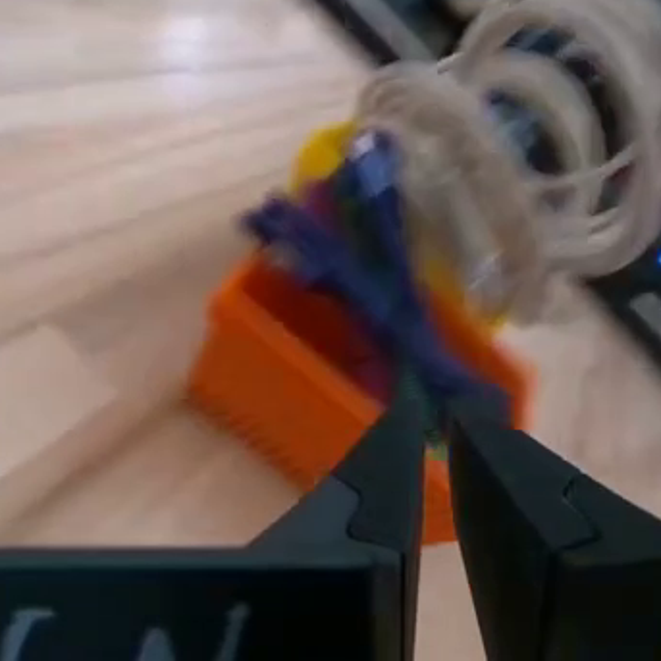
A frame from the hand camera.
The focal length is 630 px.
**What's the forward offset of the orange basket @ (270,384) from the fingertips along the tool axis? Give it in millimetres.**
128 millimetres

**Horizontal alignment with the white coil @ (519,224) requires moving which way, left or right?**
right

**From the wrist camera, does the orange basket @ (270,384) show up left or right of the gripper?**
left

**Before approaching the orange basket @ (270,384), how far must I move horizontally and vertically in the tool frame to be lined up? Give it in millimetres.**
54 millimetres left and 53 millimetres down

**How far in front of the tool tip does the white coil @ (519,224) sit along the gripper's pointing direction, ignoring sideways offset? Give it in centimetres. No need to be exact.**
21 centimetres

